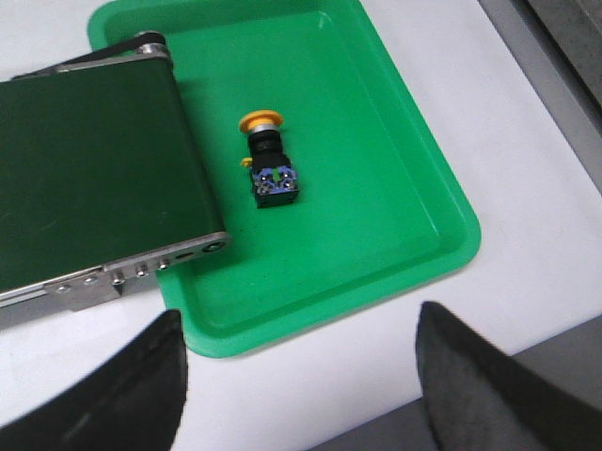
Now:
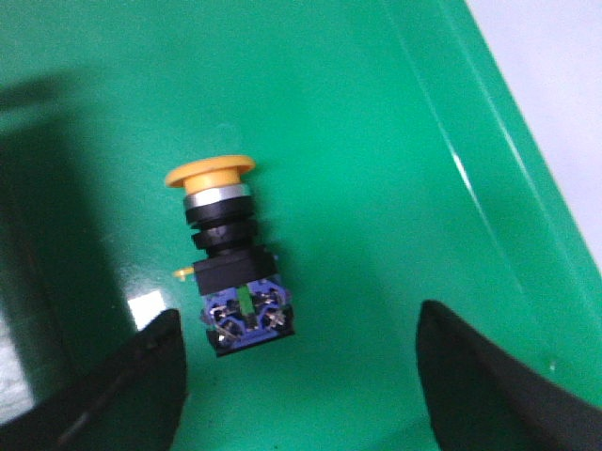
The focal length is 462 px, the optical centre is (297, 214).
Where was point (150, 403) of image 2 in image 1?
on the gripper
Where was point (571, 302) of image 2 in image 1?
[445, 195]
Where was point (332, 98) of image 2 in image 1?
[321, 100]
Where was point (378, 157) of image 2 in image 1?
[345, 129]
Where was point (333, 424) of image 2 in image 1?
[318, 253]
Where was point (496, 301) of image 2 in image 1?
[410, 204]
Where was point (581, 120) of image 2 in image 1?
[459, 121]
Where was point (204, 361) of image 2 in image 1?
[250, 216]
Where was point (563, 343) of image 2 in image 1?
[445, 222]
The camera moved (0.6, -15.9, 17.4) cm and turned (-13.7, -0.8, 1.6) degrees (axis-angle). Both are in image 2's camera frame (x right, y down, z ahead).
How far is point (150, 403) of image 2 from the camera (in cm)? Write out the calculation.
Match in image 1: it moves with the camera, so can't triangulate
Estimated depth ≈ 8.9 cm
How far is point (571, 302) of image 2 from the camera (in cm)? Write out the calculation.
Match in image 1: (445, 195)
Lens distortion: small
With the camera's turn undone = (445, 195) rotated by (13.7, 0.8, -1.6) degrees = (456, 76)
Disparity in y = 76 - 302 = -226 px
Pixels from centre = 76 - 214 = -138 px
Depth = (focal length · move down - pixels from centre · move ahead) / disparity = (462 · (-15.9) - (-138) · 17.4) / (-226) = (-7345.8 - (-2401.2)) / (-226) = -4944.6 / (-226) = 21.9 cm
